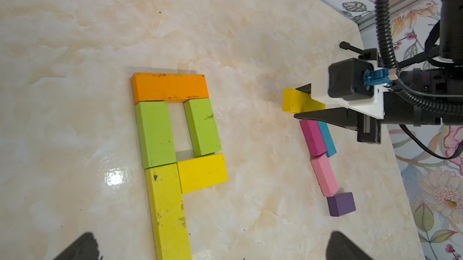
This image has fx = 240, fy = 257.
**Question:** Depth to the yellow block seen at [295, 100], please.
**Answer:** 30.2 centimetres

**Question:** open gripper how much for the orange block seen at [170, 87]?
**Answer:** 2.9 centimetres

**Question:** Next, the distance between the orange block seen at [170, 87] and the long yellow stem seen at [170, 221].
**Answer:** 12.3 centimetres

